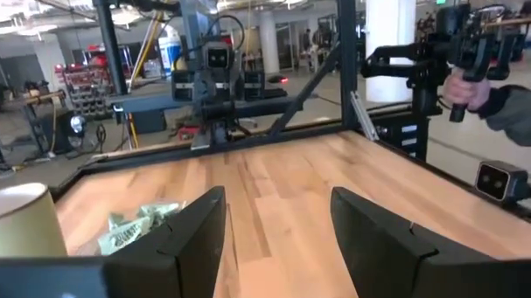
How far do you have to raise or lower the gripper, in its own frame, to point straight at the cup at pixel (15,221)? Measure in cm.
It's 13 cm down.
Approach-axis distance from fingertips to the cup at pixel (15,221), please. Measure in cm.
Estimated 17 cm.
